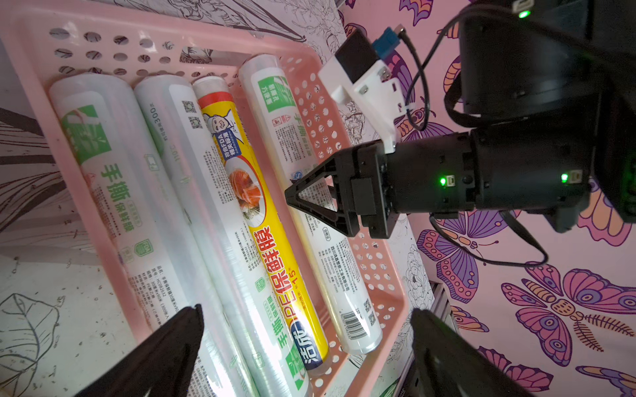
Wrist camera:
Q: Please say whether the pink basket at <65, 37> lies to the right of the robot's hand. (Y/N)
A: N.
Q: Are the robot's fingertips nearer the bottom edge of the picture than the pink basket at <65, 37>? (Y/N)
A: Y.
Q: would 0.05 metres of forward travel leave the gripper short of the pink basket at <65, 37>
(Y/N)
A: Y.
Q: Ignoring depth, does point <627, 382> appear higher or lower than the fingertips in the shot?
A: Lower.
